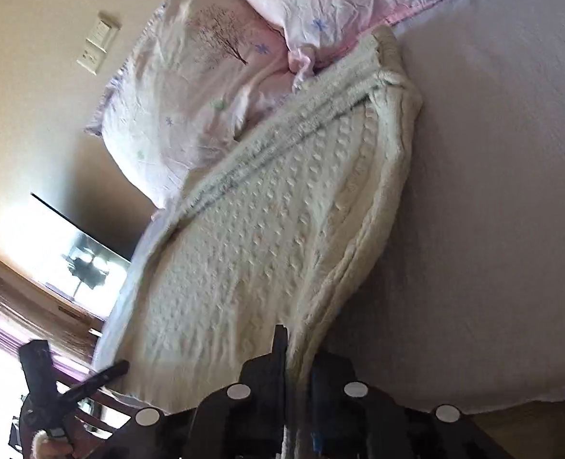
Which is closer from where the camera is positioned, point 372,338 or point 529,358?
point 529,358

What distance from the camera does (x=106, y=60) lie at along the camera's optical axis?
1.951 ft

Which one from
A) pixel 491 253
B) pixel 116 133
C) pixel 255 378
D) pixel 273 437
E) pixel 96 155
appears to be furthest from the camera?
pixel 96 155

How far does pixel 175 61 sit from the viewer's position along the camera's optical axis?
0.467 metres

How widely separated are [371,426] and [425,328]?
0.081m

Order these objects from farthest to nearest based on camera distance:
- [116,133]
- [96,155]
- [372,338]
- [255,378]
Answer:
1. [96,155]
2. [116,133]
3. [372,338]
4. [255,378]

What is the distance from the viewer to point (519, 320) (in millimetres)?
92

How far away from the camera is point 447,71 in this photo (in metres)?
0.218

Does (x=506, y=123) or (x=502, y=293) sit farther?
(x=506, y=123)

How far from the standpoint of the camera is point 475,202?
0.463ft

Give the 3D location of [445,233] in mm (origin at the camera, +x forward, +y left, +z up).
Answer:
(145, -89, -1)

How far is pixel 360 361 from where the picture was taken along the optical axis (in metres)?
0.141

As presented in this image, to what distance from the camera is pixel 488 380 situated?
89mm

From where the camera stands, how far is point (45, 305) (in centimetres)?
214.1

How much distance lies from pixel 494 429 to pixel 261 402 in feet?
0.313

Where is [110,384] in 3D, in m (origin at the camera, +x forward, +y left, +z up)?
(0.326, 0.249, -0.211)

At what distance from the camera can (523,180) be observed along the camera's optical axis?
4.79 inches

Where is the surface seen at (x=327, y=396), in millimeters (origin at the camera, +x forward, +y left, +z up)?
(77, -13, -49)

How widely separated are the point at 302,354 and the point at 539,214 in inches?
5.24

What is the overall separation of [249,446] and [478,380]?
97 millimetres

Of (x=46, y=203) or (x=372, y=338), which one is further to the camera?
(x=46, y=203)

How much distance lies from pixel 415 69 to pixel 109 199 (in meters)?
1.106
